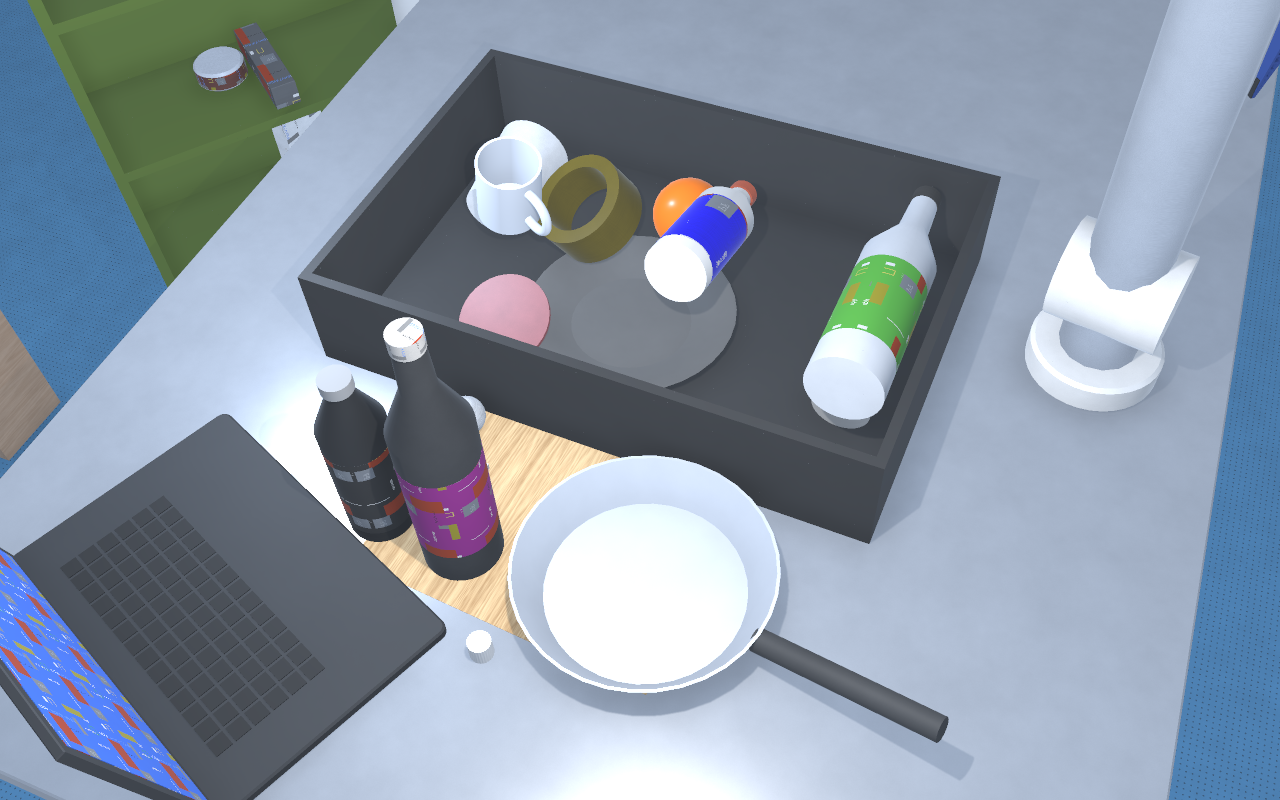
What is the distance between the camera and the bottle at column 701, row 241? No need to be exact.
approximately 1174mm
What is the distance between the camera and the surface at column 813, row 325? No need to be exact.
approximately 1304mm
What is the distance between the camera and the surface at column 1143, row 525? No need to be exact.
approximately 1139mm
What is the distance between the camera and the surface at column 713, row 590? No need to be exact.
approximately 1108mm
What is the distance between the camera and the surface at column 179, row 551? No need to be exact.
approximately 1146mm
What is the distance between the camera and the surface at column 467, row 87? No need to be exact.
approximately 1391mm
depth from camera for the surface at column 651, row 113
No need to be exact.
approximately 1390mm
